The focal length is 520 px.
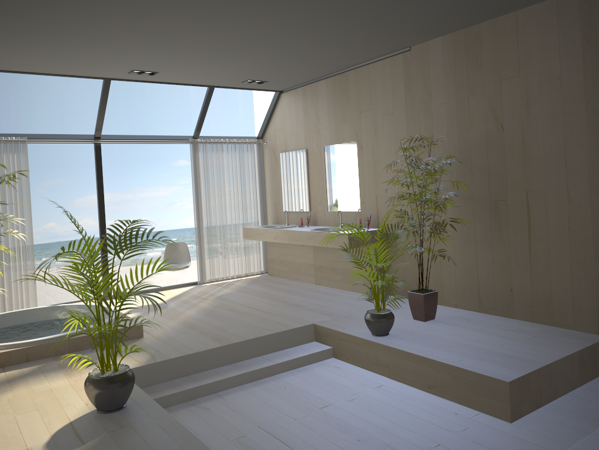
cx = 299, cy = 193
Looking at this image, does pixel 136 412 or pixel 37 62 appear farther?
pixel 37 62

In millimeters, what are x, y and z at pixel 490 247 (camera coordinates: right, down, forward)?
(1808, 507, 4903)

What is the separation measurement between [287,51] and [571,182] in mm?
3011

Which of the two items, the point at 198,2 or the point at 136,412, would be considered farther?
the point at 198,2

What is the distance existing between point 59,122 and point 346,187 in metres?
12.5

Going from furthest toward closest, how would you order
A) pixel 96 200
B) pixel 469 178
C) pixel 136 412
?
1. pixel 96 200
2. pixel 469 178
3. pixel 136 412

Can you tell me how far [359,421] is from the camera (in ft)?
11.3

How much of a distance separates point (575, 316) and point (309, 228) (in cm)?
339

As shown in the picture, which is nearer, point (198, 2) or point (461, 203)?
point (198, 2)

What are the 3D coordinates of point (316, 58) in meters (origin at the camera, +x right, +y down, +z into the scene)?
(0.19, -1.52, 5.83)

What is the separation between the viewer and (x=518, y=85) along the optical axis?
15.0 ft

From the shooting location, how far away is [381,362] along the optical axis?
4.24 meters

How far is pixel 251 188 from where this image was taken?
7.94 meters

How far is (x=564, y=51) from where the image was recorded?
424 centimetres

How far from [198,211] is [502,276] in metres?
4.25

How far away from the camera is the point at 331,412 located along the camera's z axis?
3.61m

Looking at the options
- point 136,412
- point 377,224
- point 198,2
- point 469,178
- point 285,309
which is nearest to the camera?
point 136,412

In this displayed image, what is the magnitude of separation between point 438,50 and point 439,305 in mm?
2633

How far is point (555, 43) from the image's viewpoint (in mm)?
4297

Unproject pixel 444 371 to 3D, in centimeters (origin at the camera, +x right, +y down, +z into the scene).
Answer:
(104, 127, 371)

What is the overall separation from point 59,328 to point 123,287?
8.43 ft

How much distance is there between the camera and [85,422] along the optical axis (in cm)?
306

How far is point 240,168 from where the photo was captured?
7.89 metres
